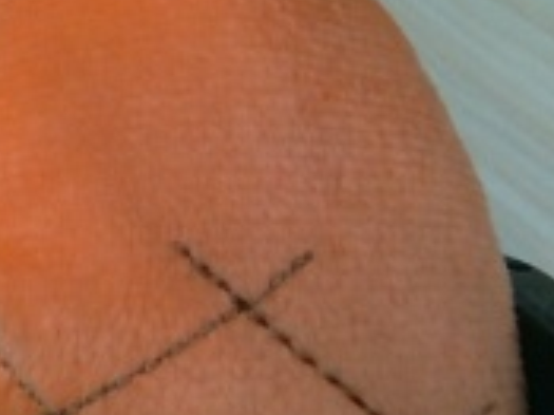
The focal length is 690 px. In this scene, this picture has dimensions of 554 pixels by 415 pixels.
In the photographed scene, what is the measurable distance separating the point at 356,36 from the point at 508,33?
0.173m

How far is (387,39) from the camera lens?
8.0 centimetres

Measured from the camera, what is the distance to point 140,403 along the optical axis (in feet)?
0.203

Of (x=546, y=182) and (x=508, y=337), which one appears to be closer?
(x=508, y=337)

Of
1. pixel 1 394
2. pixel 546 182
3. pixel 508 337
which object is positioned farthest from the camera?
pixel 546 182

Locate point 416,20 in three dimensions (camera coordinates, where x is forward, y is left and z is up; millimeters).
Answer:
(231, -42, 58)

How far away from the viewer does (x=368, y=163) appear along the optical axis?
7.2 centimetres

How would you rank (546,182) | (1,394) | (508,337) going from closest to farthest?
(1,394), (508,337), (546,182)

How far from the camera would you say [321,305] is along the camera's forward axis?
0.067m

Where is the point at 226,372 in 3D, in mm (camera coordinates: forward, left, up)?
(64, 5, -15)

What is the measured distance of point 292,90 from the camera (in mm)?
70

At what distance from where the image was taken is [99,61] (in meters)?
0.068

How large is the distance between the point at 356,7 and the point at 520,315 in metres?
0.041

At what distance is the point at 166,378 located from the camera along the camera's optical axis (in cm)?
6.2

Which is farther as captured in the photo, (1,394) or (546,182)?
(546,182)

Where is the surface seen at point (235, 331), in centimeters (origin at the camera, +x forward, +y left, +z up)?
(6.5, 0.4, -1.2)

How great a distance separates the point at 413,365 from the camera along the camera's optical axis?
0.070 m

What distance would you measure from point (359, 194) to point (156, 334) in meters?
0.024

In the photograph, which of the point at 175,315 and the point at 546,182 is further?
the point at 546,182

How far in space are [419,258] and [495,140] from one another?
6.30 inches

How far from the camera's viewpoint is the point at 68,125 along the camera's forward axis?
0.067 meters
